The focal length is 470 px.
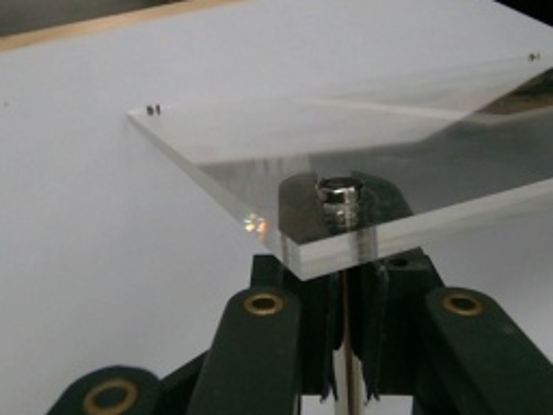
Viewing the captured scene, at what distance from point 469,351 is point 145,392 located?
0.133ft

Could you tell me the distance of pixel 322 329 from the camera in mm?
81

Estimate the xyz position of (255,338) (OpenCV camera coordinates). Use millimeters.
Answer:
(-3, 18, 65)

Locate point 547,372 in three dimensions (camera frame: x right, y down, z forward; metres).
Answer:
(0.032, 0.019, 0.054)

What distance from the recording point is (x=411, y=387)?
7.7cm

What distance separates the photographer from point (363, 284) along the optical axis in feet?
0.265

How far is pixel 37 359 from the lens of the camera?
0.223 metres

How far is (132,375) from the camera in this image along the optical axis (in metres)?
0.060

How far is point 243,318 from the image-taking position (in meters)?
0.069

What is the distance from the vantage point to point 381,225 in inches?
3.14

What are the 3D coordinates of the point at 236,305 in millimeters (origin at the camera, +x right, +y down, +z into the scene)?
(-6, 15, 73)

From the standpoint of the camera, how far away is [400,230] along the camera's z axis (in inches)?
3.18

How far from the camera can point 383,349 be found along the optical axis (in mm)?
76

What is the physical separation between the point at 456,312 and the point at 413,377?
15 mm
